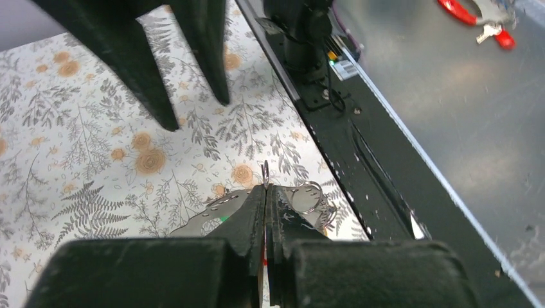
- What's the distance from my viewpoint to the point at (232,147)?
Options: 199 mm | 412 mm | 96 mm
- 412 mm
- Find the real distance, not the image one, between the point at (328,187) and the point at (232,147).
Options: 505 mm | 276 mm | 151 mm | 924 mm
- 151 mm
- Can you estimate how far the point at (394,102) is from the point at (58,96)?
Options: 569 mm | 847 mm
- 569 mm
- Depth of the point at (292,115) from the viewer?
Options: 431 mm | 866 mm | 3492 mm | 1739 mm
- 431 mm
- Tell me how far into the scene the point at (394,102) sits, measured from the camera.
Options: 218 mm | 428 mm
- 428 mm
- Determine the distance from the point at (134,183) to the point at (292,115).
Options: 537 mm | 254 mm | 1137 mm | 120 mm
- 254 mm
- What depth does the camera see the point at (134,183) at?
Options: 811 mm | 395 mm
- 395 mm
